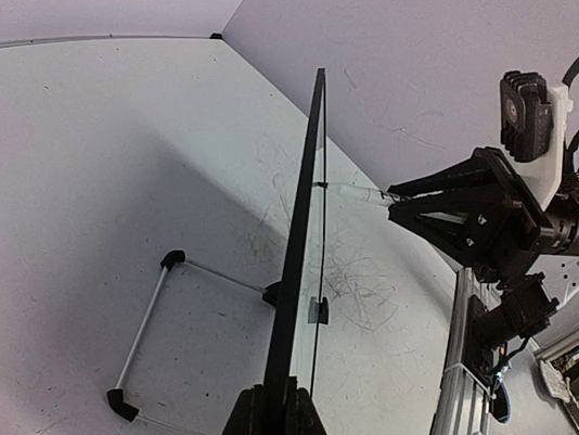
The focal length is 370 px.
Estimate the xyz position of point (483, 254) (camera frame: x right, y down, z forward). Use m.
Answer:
(0.141, 0.027, 0.244)

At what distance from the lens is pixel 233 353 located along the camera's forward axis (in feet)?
0.987

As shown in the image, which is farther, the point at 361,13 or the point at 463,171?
the point at 361,13

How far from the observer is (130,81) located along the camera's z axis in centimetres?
45.5

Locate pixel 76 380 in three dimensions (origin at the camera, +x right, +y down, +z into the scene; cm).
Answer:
(-14.5, 11.2, 20.7)

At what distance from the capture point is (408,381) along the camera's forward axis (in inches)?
16.20

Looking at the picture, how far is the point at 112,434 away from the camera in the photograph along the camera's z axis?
0.198 m

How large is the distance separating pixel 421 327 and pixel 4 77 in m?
0.641

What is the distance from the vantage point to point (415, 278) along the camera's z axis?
58.4cm

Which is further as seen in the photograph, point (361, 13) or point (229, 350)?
point (361, 13)

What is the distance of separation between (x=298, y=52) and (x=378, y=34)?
179mm

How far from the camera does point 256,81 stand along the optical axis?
0.703m

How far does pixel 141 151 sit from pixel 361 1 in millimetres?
538

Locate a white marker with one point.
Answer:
(356, 191)

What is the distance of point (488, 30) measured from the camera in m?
0.557

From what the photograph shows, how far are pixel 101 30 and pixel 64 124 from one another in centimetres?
27.7

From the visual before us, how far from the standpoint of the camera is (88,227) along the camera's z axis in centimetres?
28.8

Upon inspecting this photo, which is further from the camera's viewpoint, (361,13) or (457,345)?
(361,13)
